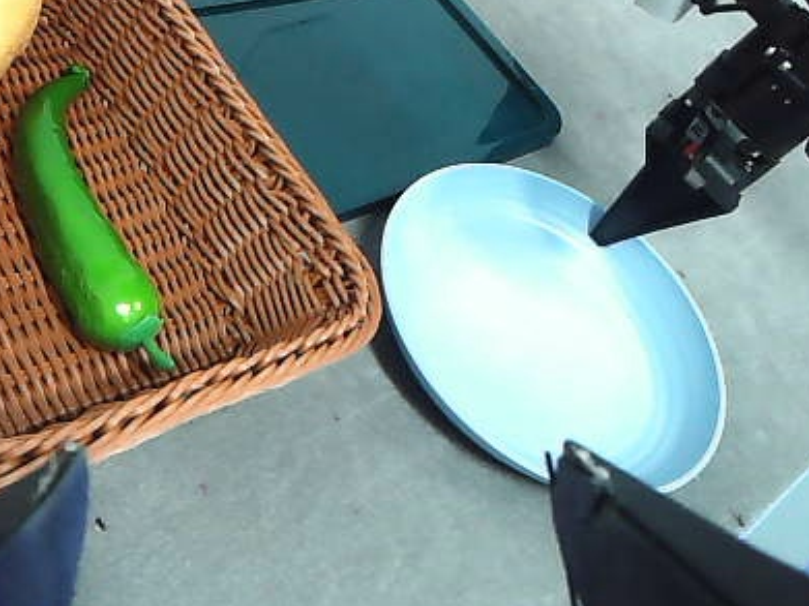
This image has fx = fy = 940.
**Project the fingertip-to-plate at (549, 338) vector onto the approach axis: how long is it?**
34.0 cm

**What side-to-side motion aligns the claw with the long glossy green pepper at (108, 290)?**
left: 8.1 cm

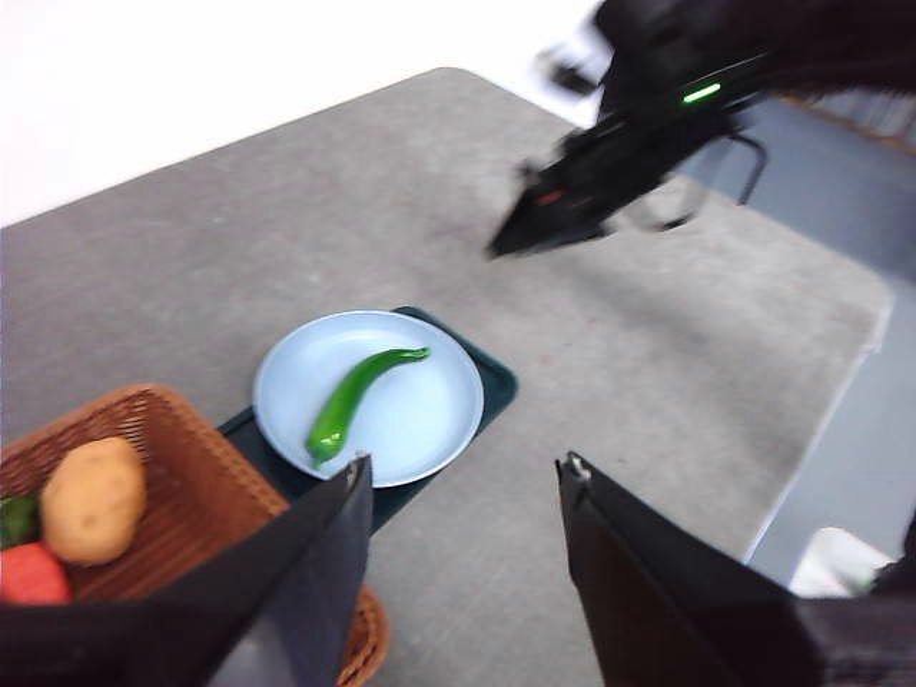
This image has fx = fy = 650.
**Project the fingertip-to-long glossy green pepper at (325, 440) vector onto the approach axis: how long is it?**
36.9 cm

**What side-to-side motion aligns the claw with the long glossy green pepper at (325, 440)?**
left: 12.1 cm

